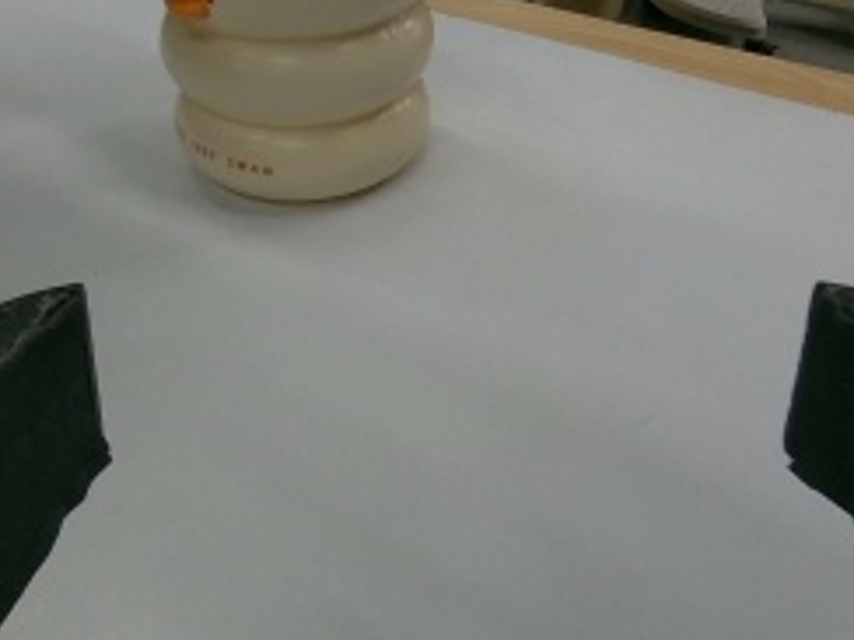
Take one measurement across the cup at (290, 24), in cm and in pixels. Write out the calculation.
Real size ≈ 9.5 cm
Edges: (162, 24), (432, 24)
Size in pixels = 432 - 162 = 270 px
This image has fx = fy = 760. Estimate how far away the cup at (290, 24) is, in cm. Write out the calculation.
Distance from the camera = focal length * real size / size in pixels = 760 * 9.5 / 270 = 26.7 cm
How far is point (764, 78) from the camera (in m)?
0.406
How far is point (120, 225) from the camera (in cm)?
28.3
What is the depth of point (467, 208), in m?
0.291
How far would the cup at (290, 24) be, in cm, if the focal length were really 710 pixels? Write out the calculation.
Distance from the camera = focal length * real size / size in pixels = 710 * 9.5 / 270 = 25.0 cm
